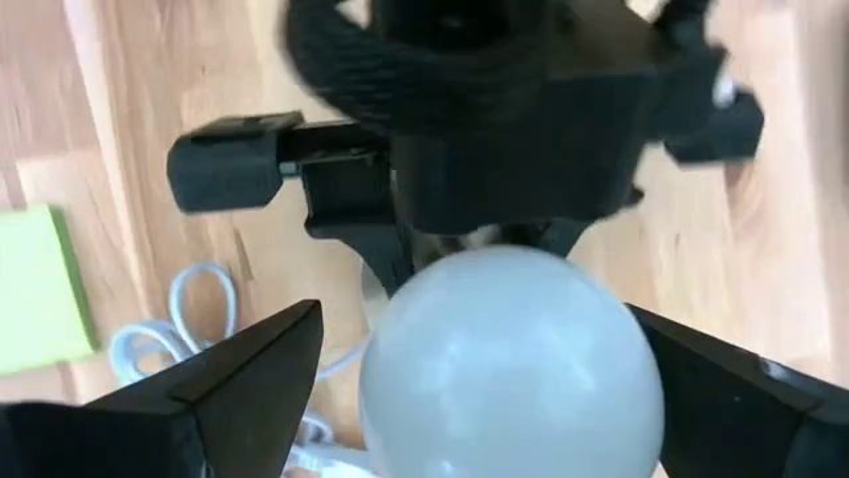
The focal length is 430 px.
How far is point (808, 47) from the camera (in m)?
0.208
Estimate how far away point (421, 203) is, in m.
0.083
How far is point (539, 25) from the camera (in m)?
0.063
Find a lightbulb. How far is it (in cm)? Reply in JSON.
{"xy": [511, 391], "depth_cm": 7.2}
